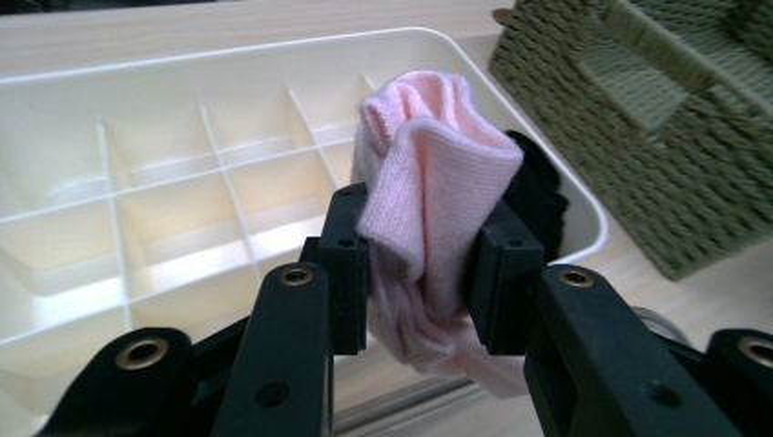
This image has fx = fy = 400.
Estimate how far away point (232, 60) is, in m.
0.24
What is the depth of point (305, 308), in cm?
6.5
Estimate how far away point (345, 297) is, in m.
0.08
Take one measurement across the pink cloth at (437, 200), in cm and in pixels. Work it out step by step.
Real span ≈ 7.7 cm
Edges: (436, 73), (440, 373)
Span in the image = √((440 - 436)² + (373 - 73)²) = 300 px
